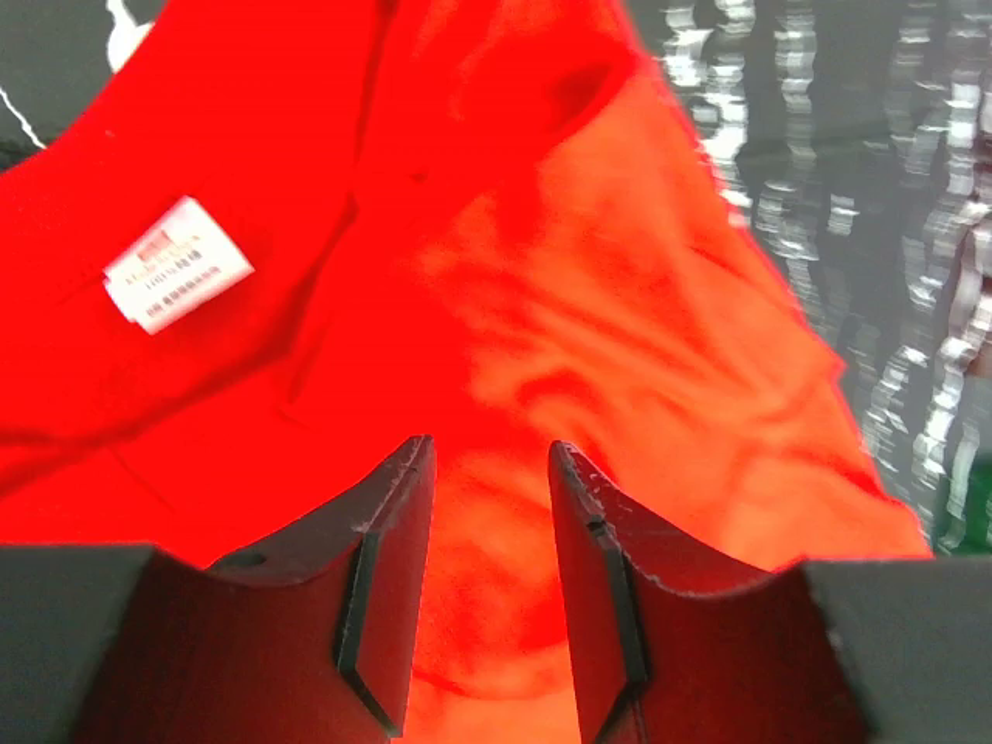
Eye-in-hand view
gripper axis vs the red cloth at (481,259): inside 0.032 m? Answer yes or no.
yes
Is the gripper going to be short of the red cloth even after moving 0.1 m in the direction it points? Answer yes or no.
no
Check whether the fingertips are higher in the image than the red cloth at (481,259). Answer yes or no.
no
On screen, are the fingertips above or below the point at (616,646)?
above
